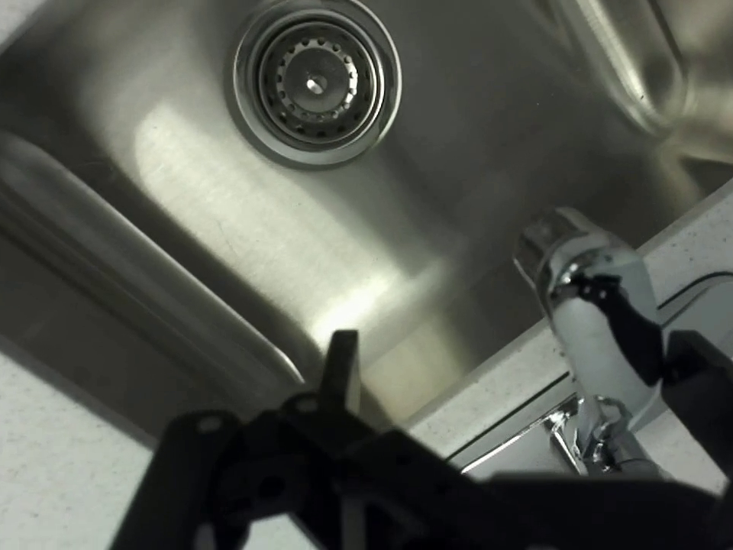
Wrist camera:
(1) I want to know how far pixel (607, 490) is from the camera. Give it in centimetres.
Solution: 9.1
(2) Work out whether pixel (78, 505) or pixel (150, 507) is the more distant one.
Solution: pixel (78, 505)
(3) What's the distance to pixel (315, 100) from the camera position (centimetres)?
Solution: 39.6
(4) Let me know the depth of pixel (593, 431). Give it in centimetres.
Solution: 30.0
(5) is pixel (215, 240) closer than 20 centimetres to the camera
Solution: nope
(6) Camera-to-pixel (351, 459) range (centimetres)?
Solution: 9.2
